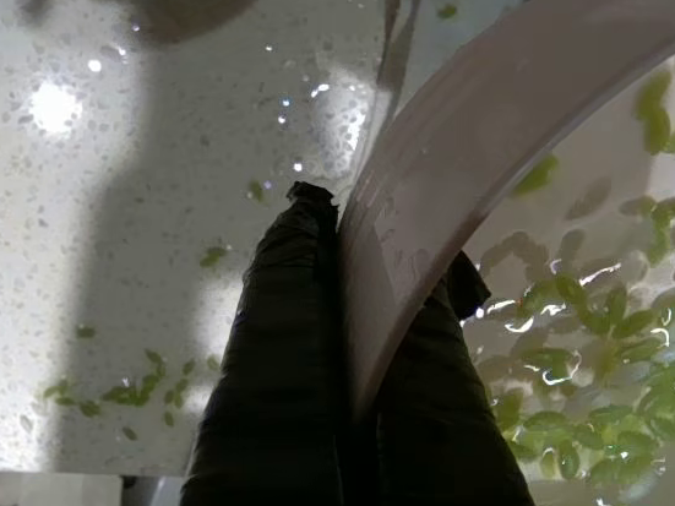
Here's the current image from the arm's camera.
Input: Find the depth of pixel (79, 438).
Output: 35.7 centimetres
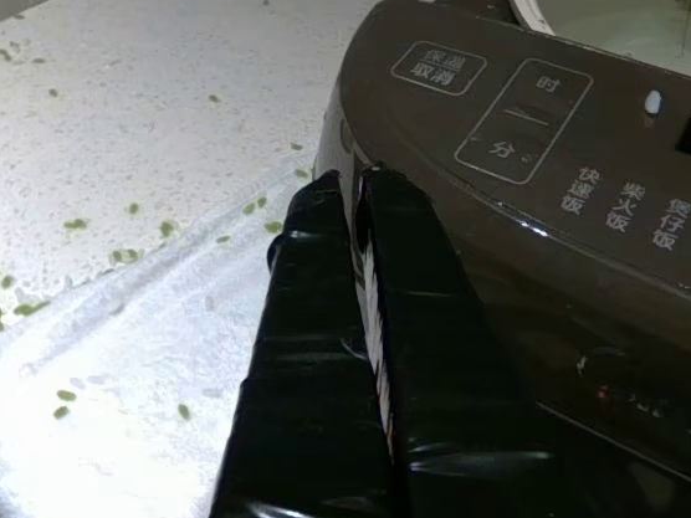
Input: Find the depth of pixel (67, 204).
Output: 44.7 centimetres
